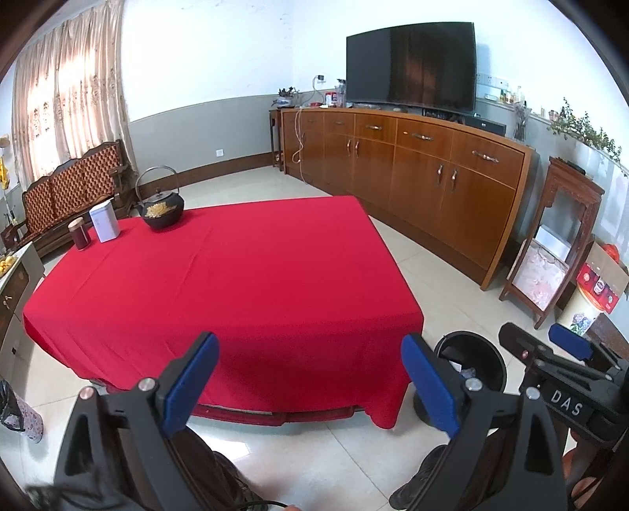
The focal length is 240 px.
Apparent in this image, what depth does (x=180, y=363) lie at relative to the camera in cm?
8.6

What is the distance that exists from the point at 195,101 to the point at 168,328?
9.339 feet

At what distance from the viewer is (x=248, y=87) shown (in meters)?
2.249

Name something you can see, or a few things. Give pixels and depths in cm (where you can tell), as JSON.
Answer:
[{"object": "dark red canister", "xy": [80, 233]}, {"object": "black iron teapot", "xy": [161, 212], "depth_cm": 60.3}, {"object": "red tablecloth", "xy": [220, 275], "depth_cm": 45.6}, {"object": "long wooden sideboard", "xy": [413, 168], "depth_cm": 119.0}, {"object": "bin", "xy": [471, 361], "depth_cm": 57.3}, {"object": "white tin", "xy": [104, 221], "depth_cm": 57.9}]

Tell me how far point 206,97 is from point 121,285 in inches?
106.89

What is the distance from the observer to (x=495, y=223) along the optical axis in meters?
0.864

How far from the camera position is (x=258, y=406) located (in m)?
0.503

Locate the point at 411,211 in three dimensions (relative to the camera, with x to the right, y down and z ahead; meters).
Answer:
(0.632, -0.340, 1.326)

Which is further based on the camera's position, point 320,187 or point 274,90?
point 274,90

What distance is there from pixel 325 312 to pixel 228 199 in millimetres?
2015

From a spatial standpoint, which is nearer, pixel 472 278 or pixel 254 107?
pixel 472 278

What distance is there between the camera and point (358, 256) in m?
0.489

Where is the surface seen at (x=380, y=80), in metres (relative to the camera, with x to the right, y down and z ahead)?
(0.562, -1.427, 1.347)

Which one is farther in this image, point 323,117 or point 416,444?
point 323,117

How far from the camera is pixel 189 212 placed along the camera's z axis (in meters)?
0.731

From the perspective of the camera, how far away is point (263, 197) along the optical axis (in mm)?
2064

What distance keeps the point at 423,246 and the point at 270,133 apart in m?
2.405

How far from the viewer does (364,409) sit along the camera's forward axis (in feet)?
1.849
